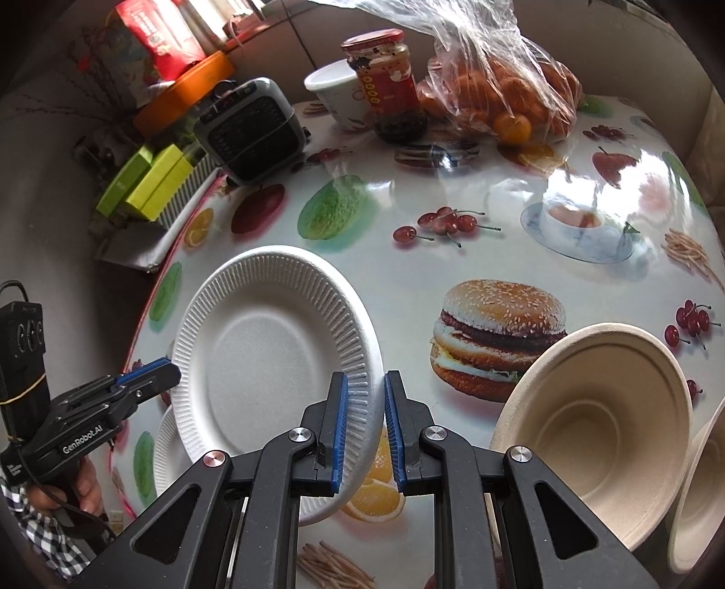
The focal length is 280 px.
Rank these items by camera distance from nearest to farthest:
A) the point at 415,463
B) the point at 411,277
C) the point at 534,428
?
the point at 415,463 → the point at 534,428 → the point at 411,277

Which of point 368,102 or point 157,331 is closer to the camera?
point 368,102

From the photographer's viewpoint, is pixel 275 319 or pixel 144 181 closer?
pixel 275 319

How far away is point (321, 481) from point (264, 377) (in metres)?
0.105

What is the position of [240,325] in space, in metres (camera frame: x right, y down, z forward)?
(-0.082, 0.012, 0.177)

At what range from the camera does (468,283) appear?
7.40 inches

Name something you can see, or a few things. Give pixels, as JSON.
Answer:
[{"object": "beige bowl", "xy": [594, 426]}]

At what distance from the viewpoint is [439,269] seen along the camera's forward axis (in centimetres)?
20.0

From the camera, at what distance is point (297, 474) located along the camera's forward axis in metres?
0.067

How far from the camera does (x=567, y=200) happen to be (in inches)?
7.26

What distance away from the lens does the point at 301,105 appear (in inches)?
17.43

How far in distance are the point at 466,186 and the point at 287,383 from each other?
220mm

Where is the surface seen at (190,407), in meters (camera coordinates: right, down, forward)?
(-0.125, 0.072, 0.167)

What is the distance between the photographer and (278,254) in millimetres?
160

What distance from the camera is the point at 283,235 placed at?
0.276 metres

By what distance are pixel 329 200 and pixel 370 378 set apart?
0.695ft

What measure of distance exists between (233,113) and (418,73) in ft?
0.874

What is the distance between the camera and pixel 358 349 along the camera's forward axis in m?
0.129
